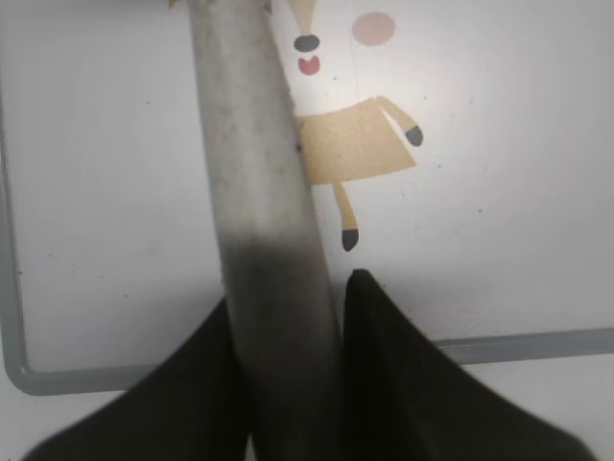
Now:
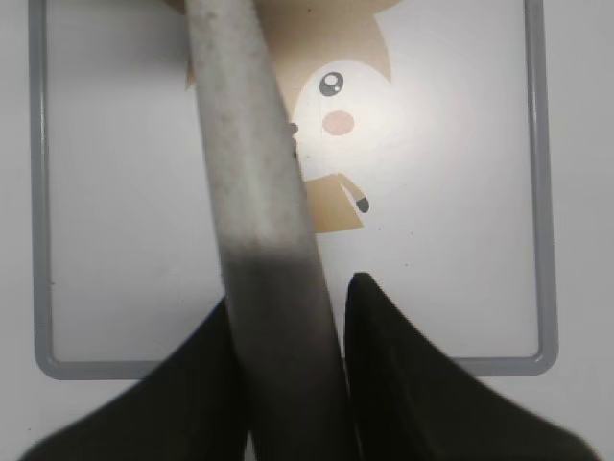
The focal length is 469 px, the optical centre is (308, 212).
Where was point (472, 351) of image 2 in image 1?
[581, 321]
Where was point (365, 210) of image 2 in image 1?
[417, 143]
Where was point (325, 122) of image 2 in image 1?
[356, 29]
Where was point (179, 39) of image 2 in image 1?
out of view
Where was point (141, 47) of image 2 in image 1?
out of view
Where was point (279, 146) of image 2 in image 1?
moved
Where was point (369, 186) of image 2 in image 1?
[423, 110]
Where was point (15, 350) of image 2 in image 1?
out of view
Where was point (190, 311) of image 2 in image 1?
[196, 295]
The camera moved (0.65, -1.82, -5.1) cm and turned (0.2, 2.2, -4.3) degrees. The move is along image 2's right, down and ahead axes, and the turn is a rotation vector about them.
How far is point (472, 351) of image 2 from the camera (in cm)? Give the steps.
In image 1: (581, 321)
Lens distortion: small
Without the rotation = (581, 321) rotated by (-0.2, -2.2, 4.3) degrees = (549, 340)
Shift in x = 549 - 472 = 77 px
Pixels from centre = 549 - 308 = 241 px
Depth = (focal length * move right - pixels from centre * move ahead) / shift = (469 * 0.65 - 241 * (-5.1)) / 77 = (304.85 - (-1229.1)) / 77 = 1533.95 / 77 = 19.9 cm
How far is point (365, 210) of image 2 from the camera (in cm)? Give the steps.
In image 1: (417, 143)
Lens distortion: small
Without the rotation = (417, 143) rotated by (-0.2, -2.2, 4.3) degrees = (403, 153)
Shift in y = 153 - 210 = -57 px
Pixels from centre = 153 - 212 = -59 px
Depth = (focal length * move down - pixels from centre * move ahead) / shift = (469 * (-1.82) - (-59) * (-5.1)) / (-57) = (-853.58 - 300.9) / (-57) = -1154.48 / (-57) = 20.3 cm
